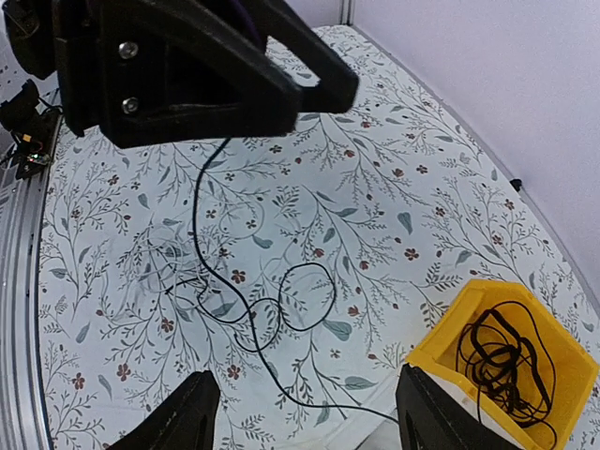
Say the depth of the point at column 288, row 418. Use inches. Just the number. 10.4
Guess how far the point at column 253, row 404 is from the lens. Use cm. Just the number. 27.0
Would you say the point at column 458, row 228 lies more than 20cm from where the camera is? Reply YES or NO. YES
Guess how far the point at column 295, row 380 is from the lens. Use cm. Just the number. 28.5
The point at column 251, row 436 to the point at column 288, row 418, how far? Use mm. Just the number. 40
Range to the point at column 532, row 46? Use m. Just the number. 0.327
